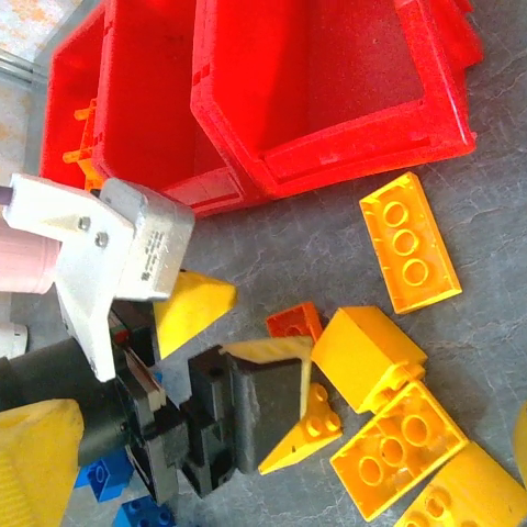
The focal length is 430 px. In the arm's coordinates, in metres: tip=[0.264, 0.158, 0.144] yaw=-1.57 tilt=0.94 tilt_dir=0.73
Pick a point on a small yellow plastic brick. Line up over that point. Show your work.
Small yellow plastic brick: pixel (408, 246)
Spot straight below the gripper: (498, 381)
Error right in the image ≈ -0.033 m
Error up in the image ≈ 0.063 m
Image right, in the arm's axes = (cos(yaw), sin(yaw)) = (cos(-1.57), sin(-1.57)) = (0.001, -1.000)
Image up, in the arm's axes = (-sin(yaw), cos(yaw)) = (1.000, 0.001)
Move = error right × image right + error up × image up = -0.033 × (0.001, -1.000) + 0.063 × (1.000, 0.001) = (0.063, 0.033) m
Goal = tip + move = (0.264, 0.158) + (0.063, 0.033) = (0.327, 0.191) m
Length of the move = √(0.063² + 0.033²) = 0.071 m
Lined up before moving (within 0.02 m)? 0.071 ≥ 0.02, so no
